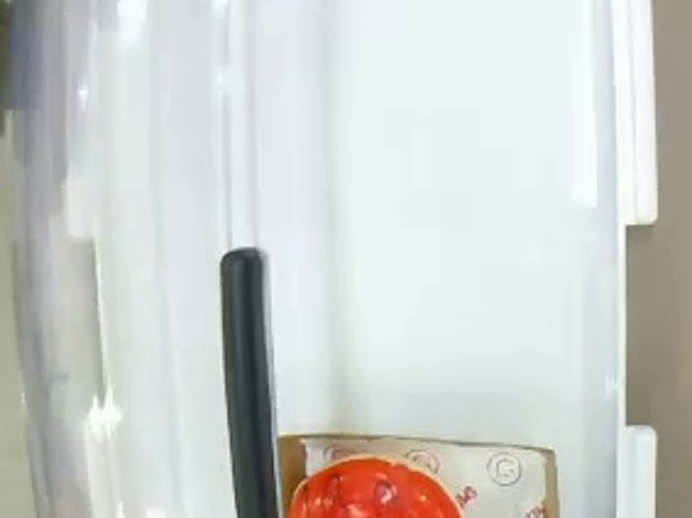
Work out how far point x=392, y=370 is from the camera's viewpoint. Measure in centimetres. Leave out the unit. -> 45.2
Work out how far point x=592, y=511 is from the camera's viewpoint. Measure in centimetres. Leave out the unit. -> 42.0
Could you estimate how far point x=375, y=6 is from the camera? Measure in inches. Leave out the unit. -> 17.3
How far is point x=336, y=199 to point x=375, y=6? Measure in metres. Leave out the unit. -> 0.101
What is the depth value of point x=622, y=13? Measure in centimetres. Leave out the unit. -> 39.6
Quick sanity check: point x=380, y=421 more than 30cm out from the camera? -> yes
